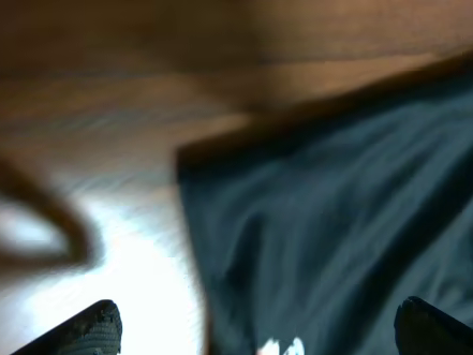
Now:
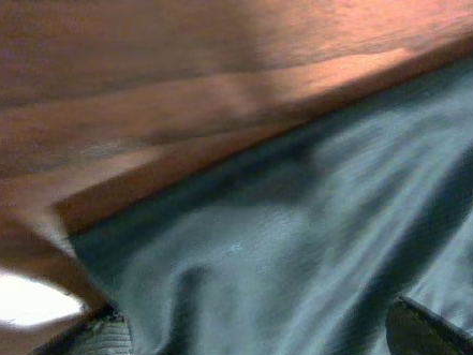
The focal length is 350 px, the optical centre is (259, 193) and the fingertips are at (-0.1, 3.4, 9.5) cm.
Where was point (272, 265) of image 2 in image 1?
[316, 220]
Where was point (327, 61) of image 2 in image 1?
[374, 59]
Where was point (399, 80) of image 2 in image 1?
[428, 78]
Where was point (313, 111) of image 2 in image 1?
[360, 97]
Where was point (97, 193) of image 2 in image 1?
[204, 143]
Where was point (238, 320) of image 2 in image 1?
[287, 261]
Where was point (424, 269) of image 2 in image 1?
[433, 242]
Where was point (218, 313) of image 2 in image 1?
[273, 253]
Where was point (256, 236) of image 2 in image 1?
[307, 194]
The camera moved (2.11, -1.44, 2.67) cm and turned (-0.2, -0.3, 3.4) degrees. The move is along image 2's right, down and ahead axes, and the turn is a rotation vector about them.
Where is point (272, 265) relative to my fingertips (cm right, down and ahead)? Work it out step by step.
Match in image 1: (316, 220)
Lens distortion: small
With the camera's turn undone = (316, 220) rotated by (0.2, 0.3, -3.4) degrees = (319, 215)
Shift in y = 215 - 265 = -50 px
Pixels from centre = 215 - 193 = 22 px
Depth = (focal length · move down - pixels from centre · move ahead) / shift = (350 · (-1.44) - 22 · 2.67) / (-50) = (-504 - 58.74) / (-50) = -562.74 / (-50) = 11.3 cm
Right of the camera = (x - centre x) · depth / focal length = (272 - 259) · 11.3 / 350 = 0.4 cm
Down from the camera = (y - centre y) · depth / focal length = (265 - 193) · 11.3 / 350 = 2.3 cm
Offset = (right, down, depth) - fingertips = (0.4, 2.3, 11.3) - (-0.1, 3.4, 9.5) = (0.5, -1.1, 1.8) cm
Between the fingers? no
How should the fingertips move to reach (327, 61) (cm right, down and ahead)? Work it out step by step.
Match in image 1: (374, 59)
Lens distortion: small
With the camera's turn undone = (374, 59) rotated by (0.2, 0.3, -3.4) degrees = (368, 51)
Shift in x = 368 - 327 = 41 px
Pixels from centre = 368 - 259 = 109 px
Depth = (focal length · move right - pixels from centre · move ahead) / shift = (350 · 2.11 - 109 · 2.67) / 41 = (738.5 - 291.03) / 41 = 447.47 / 41 = 10.9 cm
Right of the camera = (x - centre x) · depth / focal length = (327 - 259) · 10.9 / 350 = 2.1 cm
Down from the camera = (y - centre y) · depth / focal length = (61 - 193) · 10.9 / 350 = -4.1 cm
Offset = (right, down, depth) - fingertips = (2.1, -4.1, 10.9) - (-0.1, 3.4, 9.5) = (2.2, -7.5, 1.4) cm
Between the fingers? no
